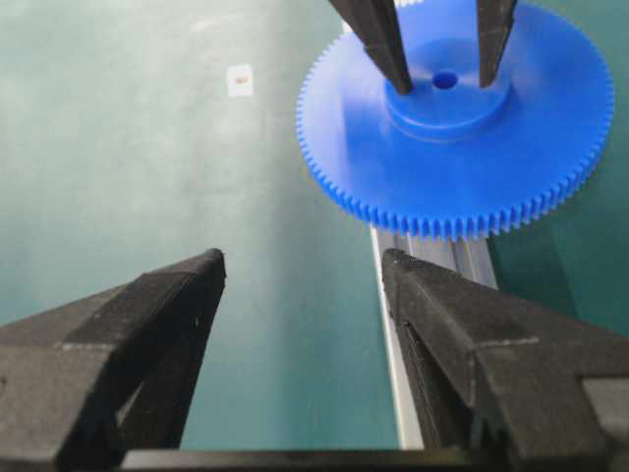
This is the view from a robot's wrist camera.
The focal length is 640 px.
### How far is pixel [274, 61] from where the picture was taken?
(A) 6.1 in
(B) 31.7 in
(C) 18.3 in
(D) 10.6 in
(C) 18.3 in

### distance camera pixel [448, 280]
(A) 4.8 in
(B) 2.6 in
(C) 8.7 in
(A) 4.8 in

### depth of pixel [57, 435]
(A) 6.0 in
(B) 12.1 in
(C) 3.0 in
(C) 3.0 in

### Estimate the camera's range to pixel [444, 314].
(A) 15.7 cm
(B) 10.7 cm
(B) 10.7 cm

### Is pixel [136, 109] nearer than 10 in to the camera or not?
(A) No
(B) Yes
(A) No

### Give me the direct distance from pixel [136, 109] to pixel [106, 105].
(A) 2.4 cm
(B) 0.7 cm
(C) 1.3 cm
(A) 2.4 cm

